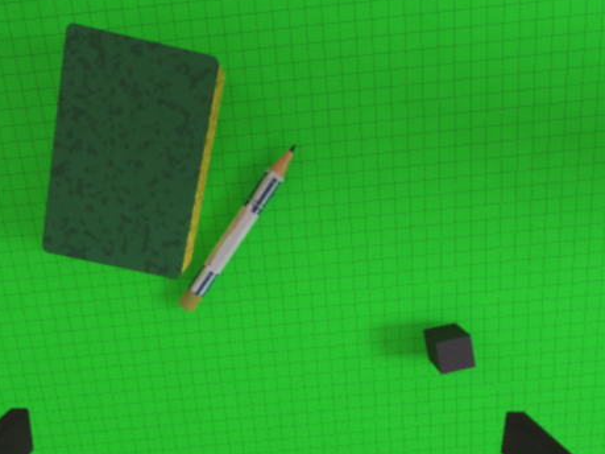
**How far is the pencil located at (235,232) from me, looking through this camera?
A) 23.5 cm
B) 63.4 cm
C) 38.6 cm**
A

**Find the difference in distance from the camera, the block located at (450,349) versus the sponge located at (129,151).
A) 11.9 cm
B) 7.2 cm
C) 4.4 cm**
C

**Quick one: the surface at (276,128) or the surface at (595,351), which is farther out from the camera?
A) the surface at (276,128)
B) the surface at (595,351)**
B

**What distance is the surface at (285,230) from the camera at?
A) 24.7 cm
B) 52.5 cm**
A

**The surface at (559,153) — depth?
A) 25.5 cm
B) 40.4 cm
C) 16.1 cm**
A

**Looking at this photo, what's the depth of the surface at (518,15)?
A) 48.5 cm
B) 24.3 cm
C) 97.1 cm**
B

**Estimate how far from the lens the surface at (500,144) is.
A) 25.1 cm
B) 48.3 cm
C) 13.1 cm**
A

